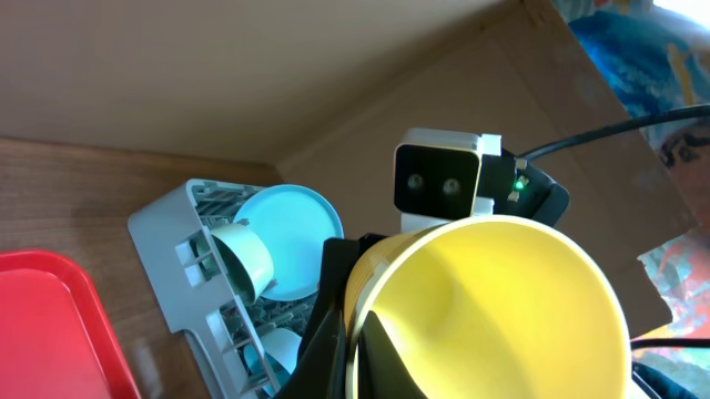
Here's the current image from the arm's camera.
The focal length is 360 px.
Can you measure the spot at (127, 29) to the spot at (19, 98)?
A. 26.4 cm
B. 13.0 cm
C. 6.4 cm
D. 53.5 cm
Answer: B
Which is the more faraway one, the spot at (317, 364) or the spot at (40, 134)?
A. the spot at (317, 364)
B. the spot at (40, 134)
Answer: B
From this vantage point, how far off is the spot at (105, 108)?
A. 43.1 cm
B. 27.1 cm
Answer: A
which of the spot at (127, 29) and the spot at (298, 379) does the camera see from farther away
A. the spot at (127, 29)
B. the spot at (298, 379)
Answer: A
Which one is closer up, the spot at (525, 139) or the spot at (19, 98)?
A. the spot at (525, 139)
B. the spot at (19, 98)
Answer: B
